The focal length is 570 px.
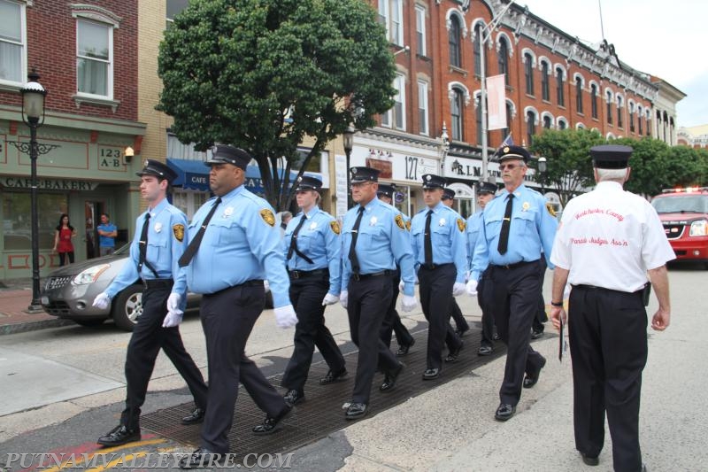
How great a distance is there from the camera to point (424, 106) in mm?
26125

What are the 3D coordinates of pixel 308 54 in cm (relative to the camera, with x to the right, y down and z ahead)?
(-106, -424, 1342)

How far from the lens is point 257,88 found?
1299 cm

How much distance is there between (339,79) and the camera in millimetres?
13641

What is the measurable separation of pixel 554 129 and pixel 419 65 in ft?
28.9

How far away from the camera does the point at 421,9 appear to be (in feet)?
84.6

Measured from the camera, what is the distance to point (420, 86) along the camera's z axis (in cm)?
2575

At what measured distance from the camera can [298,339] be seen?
5086mm

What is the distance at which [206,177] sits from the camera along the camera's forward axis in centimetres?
1691

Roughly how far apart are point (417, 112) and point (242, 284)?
2275 centimetres

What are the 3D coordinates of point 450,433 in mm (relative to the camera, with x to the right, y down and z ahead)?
(696, 1417, 4125)

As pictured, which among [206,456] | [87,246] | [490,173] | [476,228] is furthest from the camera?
[490,173]

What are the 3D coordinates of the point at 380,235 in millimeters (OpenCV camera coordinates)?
(221, -7, 4863)

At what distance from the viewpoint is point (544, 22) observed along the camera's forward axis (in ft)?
109

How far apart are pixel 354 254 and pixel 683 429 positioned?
2733 millimetres

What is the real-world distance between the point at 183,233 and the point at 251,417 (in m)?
1.59

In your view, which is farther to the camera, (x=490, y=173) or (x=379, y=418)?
(x=490, y=173)

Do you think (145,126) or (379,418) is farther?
(145,126)

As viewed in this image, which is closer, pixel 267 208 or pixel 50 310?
pixel 267 208

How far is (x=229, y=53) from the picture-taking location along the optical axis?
12.7 metres

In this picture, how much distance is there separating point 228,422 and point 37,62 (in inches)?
524

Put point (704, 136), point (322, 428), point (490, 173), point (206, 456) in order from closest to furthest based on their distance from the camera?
point (206, 456), point (322, 428), point (490, 173), point (704, 136)

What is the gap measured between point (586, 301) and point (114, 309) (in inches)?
291
